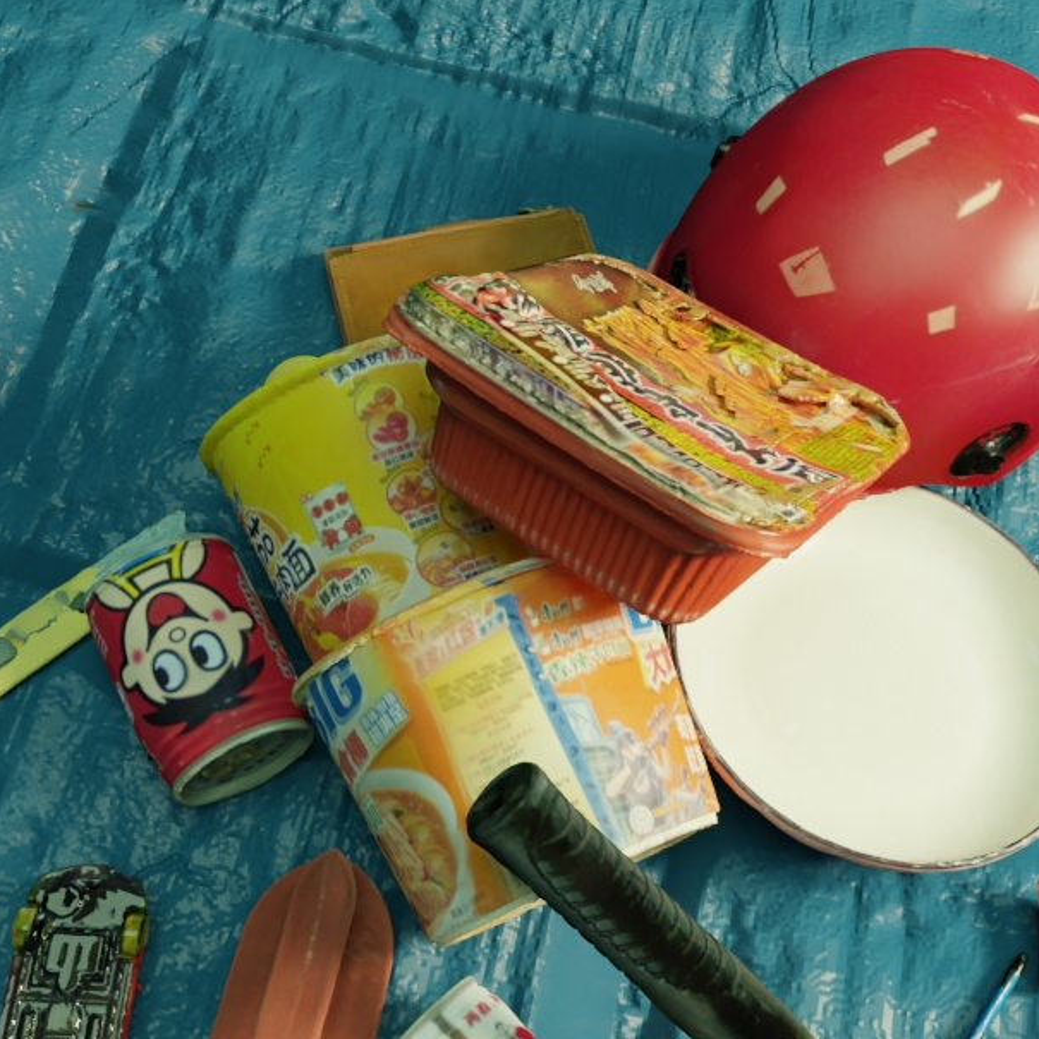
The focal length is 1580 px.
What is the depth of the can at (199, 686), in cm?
64.7
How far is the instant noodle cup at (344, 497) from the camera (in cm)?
66.0
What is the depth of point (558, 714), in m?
0.56
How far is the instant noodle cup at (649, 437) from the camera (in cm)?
59.1
